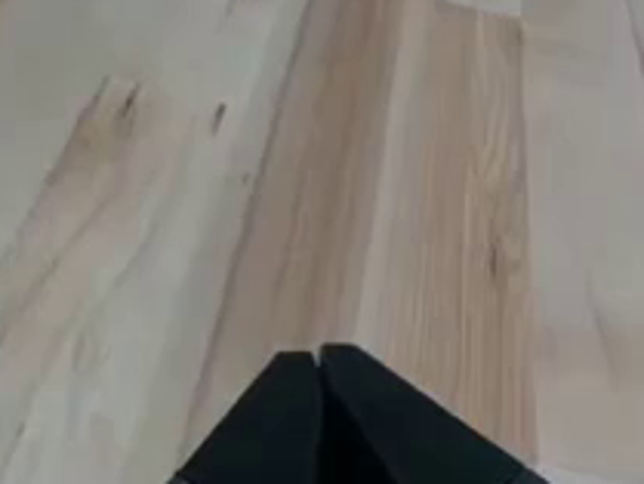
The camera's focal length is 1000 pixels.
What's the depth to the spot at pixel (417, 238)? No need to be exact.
roughly 28cm
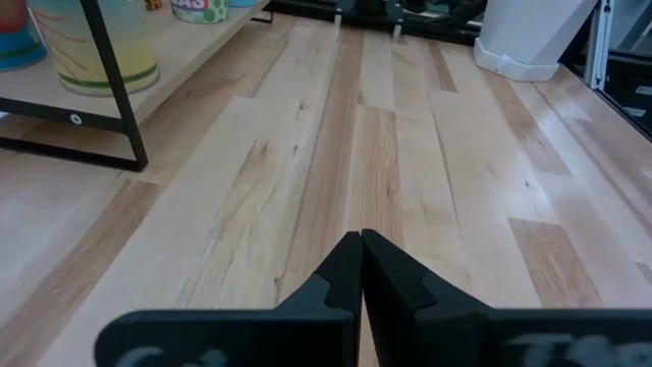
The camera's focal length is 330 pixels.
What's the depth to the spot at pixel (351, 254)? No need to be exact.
roughly 8cm
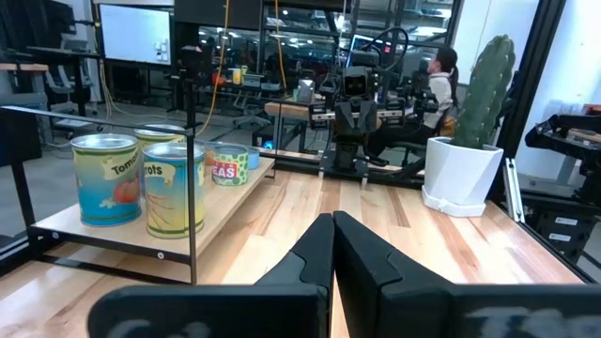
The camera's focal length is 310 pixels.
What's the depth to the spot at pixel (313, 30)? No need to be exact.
roughly 354cm
